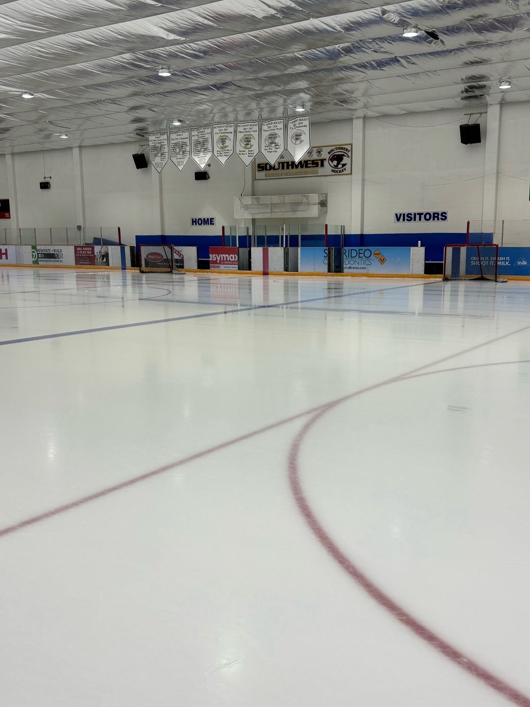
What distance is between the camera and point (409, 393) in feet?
13.1

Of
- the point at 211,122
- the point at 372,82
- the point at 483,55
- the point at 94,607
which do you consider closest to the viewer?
the point at 94,607

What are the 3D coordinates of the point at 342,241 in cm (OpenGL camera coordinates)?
(257, 369, -2157)

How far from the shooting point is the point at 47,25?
40.2ft

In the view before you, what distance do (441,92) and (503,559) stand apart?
17.9 meters

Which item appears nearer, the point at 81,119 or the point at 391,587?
the point at 391,587

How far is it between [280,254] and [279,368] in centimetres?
1697

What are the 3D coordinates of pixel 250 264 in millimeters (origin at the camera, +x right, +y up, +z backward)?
(-490, 3042, -22370)

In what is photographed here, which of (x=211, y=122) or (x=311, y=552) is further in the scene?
(x=211, y=122)

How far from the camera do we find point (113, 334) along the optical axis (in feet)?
21.9

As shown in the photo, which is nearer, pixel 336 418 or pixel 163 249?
pixel 336 418

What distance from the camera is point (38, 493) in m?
2.37

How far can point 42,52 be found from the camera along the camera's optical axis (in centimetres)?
1416

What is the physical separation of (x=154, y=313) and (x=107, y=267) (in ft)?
61.1

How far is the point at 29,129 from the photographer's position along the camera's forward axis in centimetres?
2391

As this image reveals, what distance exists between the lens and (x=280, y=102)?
18.5 meters

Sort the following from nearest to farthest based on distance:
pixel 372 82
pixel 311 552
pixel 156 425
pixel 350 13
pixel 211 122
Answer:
pixel 311 552, pixel 156 425, pixel 350 13, pixel 372 82, pixel 211 122

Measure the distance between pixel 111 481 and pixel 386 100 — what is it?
718 inches

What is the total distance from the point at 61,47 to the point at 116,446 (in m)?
13.3

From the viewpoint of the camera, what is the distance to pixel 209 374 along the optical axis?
15.0ft

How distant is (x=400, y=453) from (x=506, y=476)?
18.3 inches

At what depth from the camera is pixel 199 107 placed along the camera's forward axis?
757 inches

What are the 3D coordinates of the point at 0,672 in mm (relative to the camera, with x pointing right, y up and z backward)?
(-561, -677, -1369)
